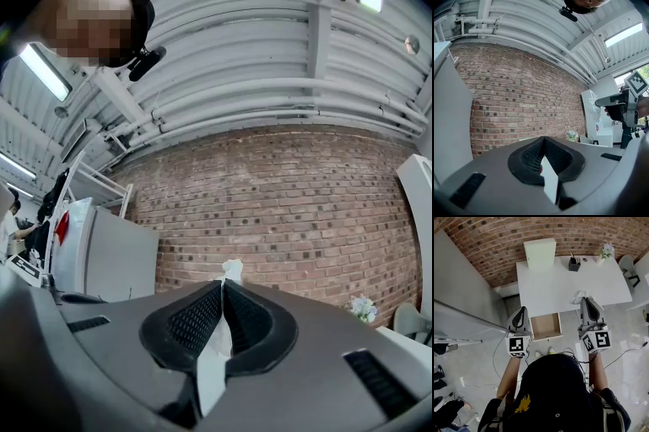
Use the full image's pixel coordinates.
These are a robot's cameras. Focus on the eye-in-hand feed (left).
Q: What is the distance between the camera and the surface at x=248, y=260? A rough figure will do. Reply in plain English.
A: The surface at x=248, y=260 appears at a camera distance of 74 cm.
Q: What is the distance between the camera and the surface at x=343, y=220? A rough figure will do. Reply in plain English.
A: The surface at x=343, y=220 appears at a camera distance of 60 cm.
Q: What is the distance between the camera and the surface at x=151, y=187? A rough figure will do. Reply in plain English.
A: The surface at x=151, y=187 appears at a camera distance of 121 cm.
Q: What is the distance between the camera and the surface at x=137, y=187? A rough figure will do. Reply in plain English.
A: The surface at x=137, y=187 appears at a camera distance of 130 cm.
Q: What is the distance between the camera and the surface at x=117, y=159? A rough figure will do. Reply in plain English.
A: The surface at x=117, y=159 appears at a camera distance of 143 cm.
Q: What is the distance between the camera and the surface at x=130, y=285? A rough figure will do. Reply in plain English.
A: The surface at x=130, y=285 appears at a camera distance of 61 cm.
